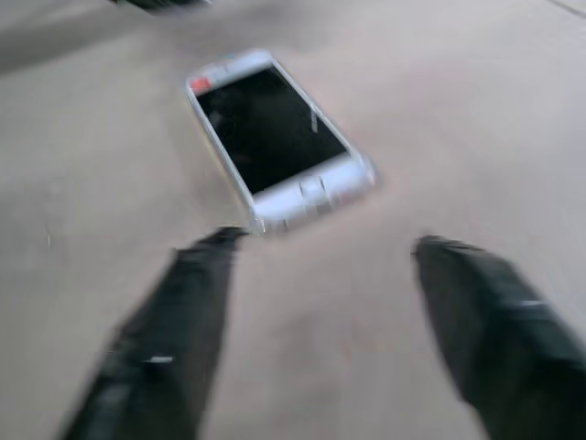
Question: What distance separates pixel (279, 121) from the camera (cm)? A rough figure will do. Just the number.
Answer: 19

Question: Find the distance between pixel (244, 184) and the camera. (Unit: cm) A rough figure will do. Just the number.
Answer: 17

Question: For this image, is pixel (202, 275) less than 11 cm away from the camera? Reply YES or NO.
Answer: YES

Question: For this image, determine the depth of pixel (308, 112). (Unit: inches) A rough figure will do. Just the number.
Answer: 8

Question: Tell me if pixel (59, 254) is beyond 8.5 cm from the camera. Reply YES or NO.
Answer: YES

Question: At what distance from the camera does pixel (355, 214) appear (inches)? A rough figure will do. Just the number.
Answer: 6

